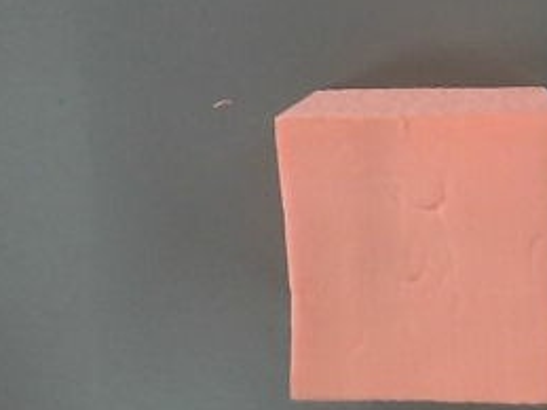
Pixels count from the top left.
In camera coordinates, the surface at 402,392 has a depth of 8 in.
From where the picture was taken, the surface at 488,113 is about 7 in away.
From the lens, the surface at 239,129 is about 10 in away.
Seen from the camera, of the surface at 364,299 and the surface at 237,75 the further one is the surface at 237,75.
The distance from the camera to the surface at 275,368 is 11 in.
